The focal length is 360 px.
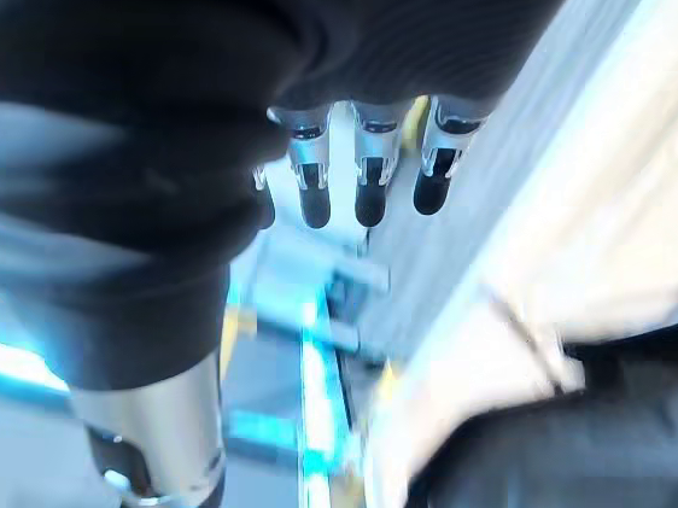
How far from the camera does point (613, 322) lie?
242mm

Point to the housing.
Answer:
(571, 482)

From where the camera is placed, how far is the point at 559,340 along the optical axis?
265 millimetres

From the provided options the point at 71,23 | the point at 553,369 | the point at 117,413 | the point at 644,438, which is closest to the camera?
the point at 71,23

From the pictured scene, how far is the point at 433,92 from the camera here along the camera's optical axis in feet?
0.255

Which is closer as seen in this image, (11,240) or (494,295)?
(11,240)

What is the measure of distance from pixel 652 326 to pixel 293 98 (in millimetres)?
260

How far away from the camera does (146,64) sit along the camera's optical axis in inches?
1.70

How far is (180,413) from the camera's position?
0.222 ft

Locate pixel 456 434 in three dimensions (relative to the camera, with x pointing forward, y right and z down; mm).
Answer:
(273, 92, 141)

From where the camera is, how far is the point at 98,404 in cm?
6.2

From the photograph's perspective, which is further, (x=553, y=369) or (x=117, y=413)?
(x=553, y=369)

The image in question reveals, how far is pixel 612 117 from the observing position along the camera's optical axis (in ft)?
0.846

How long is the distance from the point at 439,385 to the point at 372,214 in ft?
0.702

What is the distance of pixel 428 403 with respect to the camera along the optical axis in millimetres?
316

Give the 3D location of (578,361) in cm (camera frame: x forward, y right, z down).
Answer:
(24.3, 16.4, 7.4)

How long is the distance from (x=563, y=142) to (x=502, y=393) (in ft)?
0.660

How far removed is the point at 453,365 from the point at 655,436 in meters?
0.155
